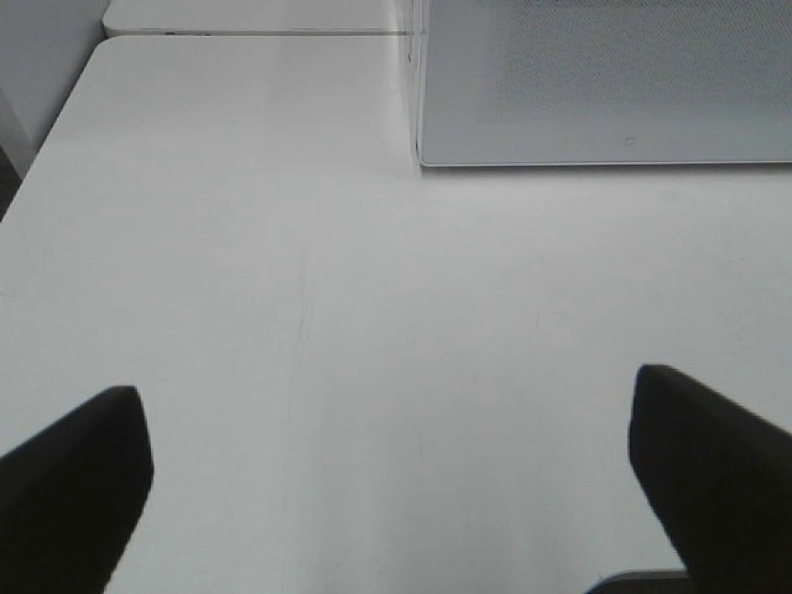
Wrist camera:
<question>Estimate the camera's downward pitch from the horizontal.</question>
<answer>51 deg.</answer>
